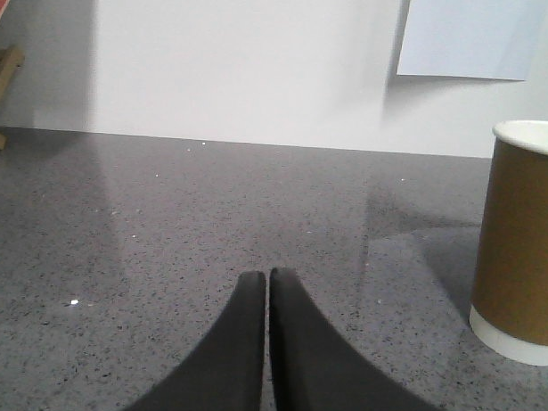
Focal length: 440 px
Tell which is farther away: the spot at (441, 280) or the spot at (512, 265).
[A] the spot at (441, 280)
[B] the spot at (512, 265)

[A]

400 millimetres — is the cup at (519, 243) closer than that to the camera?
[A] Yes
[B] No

[A]

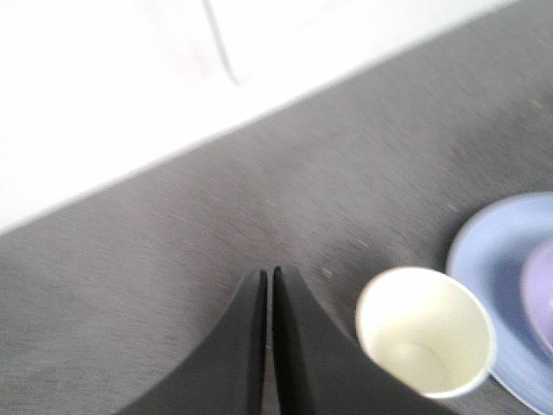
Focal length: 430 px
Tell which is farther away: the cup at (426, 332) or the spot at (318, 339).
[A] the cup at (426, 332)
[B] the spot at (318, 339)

[A]

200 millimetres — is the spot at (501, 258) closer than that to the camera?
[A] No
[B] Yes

[A]

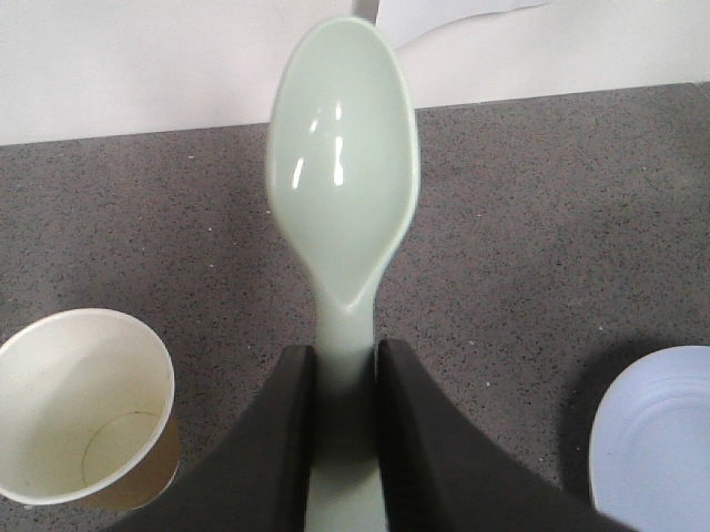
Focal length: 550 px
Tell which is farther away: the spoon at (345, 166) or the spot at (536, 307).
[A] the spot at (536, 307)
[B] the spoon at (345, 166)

[A]

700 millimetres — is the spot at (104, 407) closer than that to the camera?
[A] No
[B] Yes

[B]

